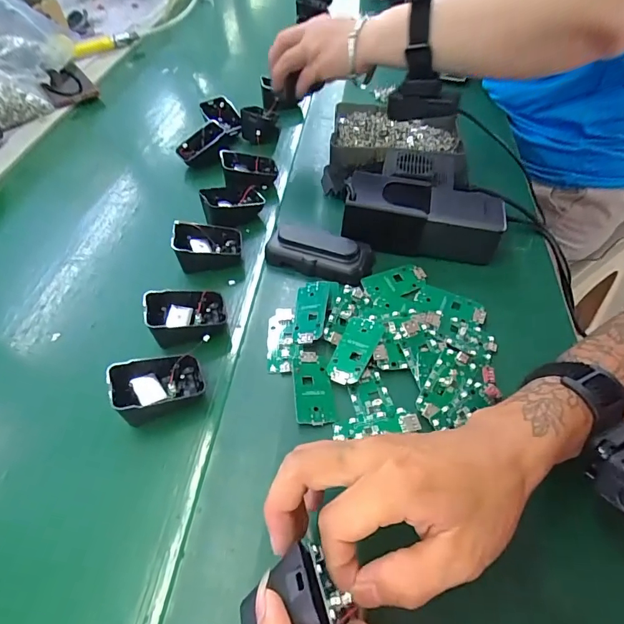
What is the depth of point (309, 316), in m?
0.386
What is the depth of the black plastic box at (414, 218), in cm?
44.4
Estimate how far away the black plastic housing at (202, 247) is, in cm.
45.2
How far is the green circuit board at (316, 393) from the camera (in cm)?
34.7
